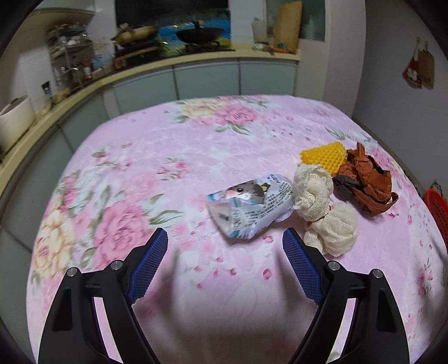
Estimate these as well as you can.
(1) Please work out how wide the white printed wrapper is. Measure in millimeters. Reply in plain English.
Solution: About 66 millimeters.
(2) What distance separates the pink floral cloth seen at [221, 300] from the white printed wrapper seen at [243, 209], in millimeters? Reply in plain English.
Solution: That's roughly 75 millimeters.
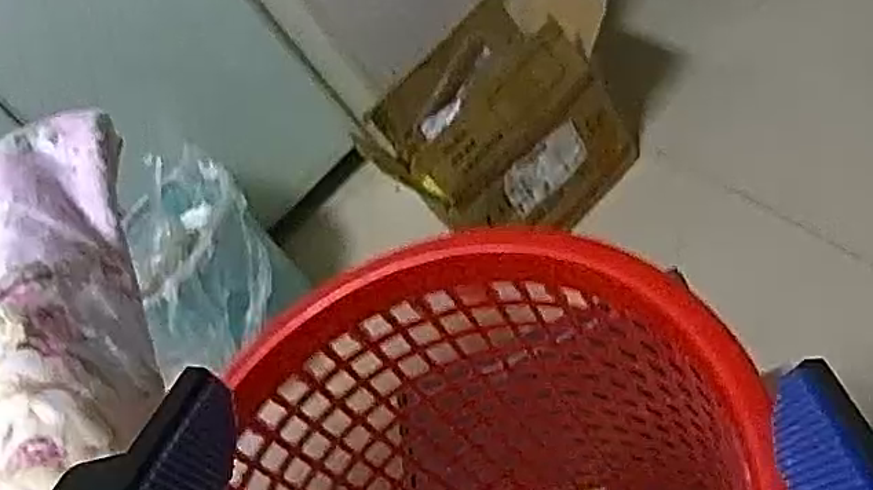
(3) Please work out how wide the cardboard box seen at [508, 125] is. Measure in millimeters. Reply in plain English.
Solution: About 291 millimeters.
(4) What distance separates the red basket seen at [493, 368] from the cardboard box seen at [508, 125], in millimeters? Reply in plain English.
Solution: That's roughly 754 millimeters.
